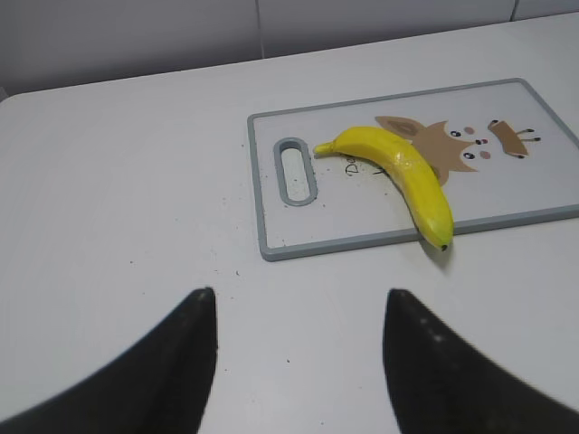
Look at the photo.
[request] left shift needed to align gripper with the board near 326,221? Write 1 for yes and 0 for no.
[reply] 0
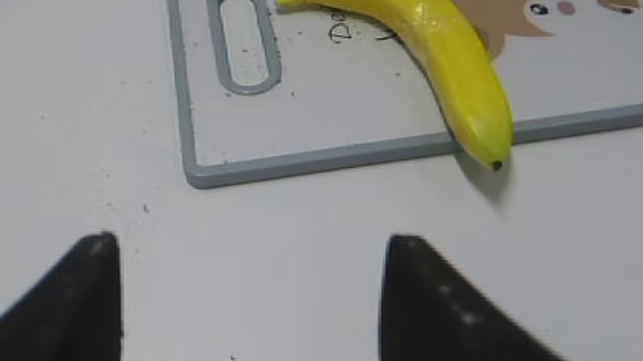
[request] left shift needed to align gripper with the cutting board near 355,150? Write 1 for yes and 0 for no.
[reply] 0
